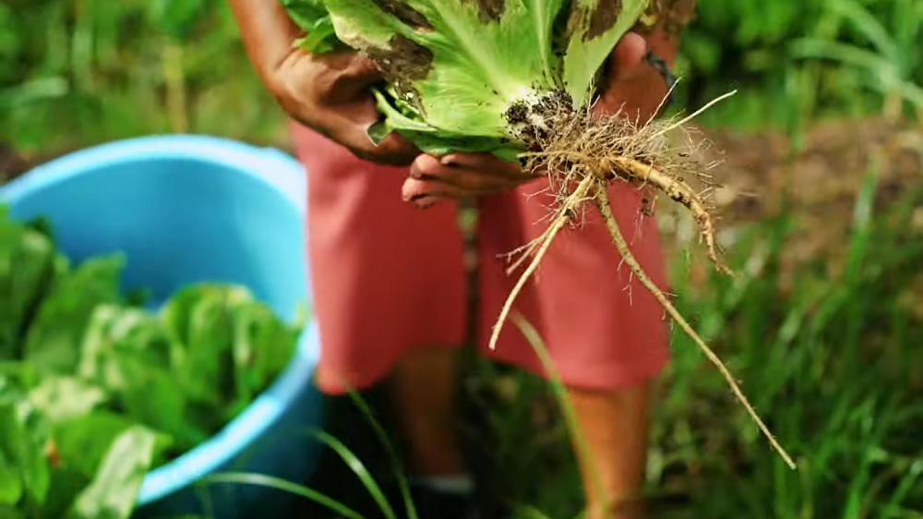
1. the depth at the red-orange shorts fabric?
A) 6 ft B) 3 ft C) 9 ft
A)
2. From the camera, how far is pixel 377,183?
A) 5 ft B) 33 ft C) 18 ft D) 10 ft
A)
3. Range to pixel 432,283?
A) 1 ft B) 6 ft C) 3 ft D) 11 ft
B)
4. Distance of pixel 770,162 from the lens?
A) 7 ft B) 2 ft C) 3 ft
A)
5. Of pixel 79,106 and the plant root at 588,177, which has the smaller depth?
A) pixel 79,106 B) the plant root at 588,177
B)
6. How far do you reckon pixel 770,162 is from the red-orange shorts fabric at 425,277 in feet? No need to be exact.
2 ft
